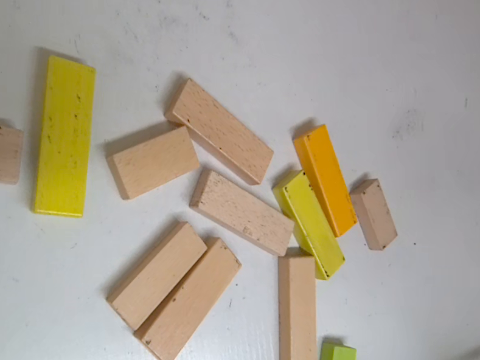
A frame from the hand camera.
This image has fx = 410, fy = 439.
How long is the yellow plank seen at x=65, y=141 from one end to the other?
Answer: About 8.7 centimetres.
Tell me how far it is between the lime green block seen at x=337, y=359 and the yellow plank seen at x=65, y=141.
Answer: About 27.7 centimetres.
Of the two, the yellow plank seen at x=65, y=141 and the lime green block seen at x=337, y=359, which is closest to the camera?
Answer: The yellow plank.
